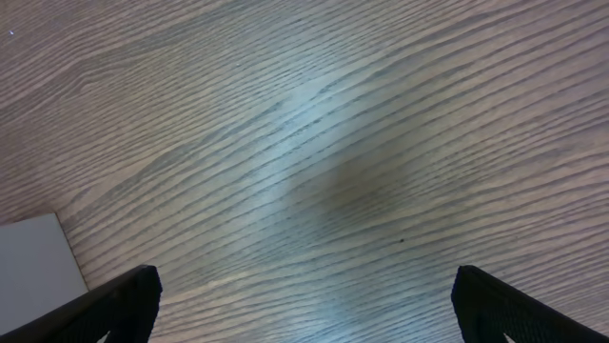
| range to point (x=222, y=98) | 10.1 in. |
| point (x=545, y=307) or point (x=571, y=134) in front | Point (x=545, y=307). |
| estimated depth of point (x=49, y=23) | 10.4 in. |
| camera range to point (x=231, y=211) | 10.4 in. |
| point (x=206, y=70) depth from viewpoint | 10.0 in. |
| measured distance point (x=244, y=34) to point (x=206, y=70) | 1.7 in. |
